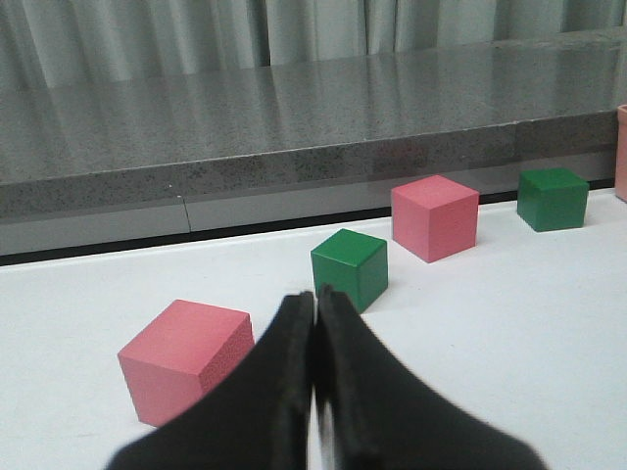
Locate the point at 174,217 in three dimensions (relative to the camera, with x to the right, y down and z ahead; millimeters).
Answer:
(-160, 5, 552)

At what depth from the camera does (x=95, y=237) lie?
0.554 m

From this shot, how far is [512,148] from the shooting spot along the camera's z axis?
21.17 inches

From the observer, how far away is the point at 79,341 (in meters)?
0.416

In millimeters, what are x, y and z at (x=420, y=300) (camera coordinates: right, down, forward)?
(93, 76, 419)

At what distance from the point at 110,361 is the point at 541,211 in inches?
16.70

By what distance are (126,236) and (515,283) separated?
41.7cm

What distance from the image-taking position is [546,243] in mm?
481

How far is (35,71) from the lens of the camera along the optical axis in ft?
3.547

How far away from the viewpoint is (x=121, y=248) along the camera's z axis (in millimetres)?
562

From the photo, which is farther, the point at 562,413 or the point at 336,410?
the point at 562,413

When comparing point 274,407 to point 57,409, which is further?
point 57,409

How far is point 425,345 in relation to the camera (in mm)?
370

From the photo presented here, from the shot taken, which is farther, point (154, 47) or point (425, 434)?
point (154, 47)

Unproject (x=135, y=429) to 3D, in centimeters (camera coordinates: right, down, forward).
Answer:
(-12.0, 14.5, 32.5)

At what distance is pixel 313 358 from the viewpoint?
11.1cm

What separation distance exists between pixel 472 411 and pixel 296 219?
12.01 inches

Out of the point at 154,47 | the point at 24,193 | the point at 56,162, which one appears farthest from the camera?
the point at 154,47

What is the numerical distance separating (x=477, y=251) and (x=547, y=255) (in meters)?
0.062

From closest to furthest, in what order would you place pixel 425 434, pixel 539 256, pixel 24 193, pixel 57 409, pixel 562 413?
pixel 425 434 → pixel 562 413 → pixel 57 409 → pixel 539 256 → pixel 24 193

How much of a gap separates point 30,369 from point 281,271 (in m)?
0.226

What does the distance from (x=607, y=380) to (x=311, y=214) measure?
33.2 cm

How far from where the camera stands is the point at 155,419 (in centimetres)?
32.2
